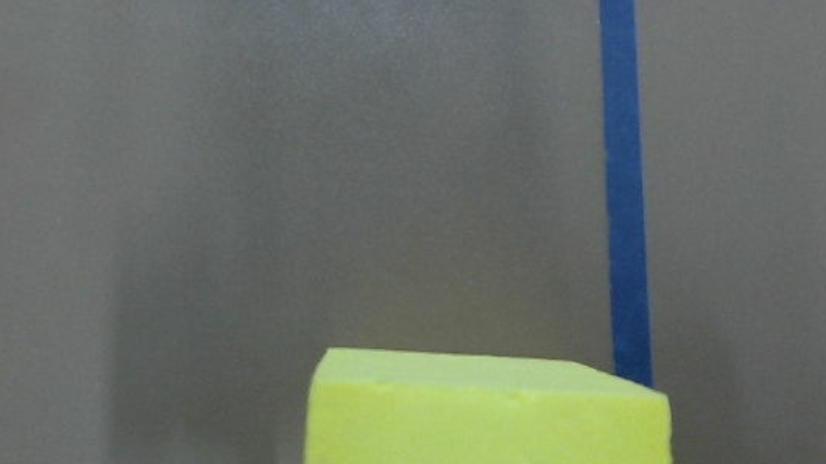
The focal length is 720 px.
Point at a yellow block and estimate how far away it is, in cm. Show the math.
Position in the image: (418, 436)
Edge pixels: (307, 435), (669, 435)
Apparent size = 669 - 307 = 362 px
True size ≈ 6.0 cm
Depth = focal length · true size / apparent size = 720 · 6.0 / 362 = 11.9 cm
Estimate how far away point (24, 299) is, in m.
0.179
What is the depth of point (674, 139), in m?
0.197
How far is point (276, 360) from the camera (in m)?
0.180
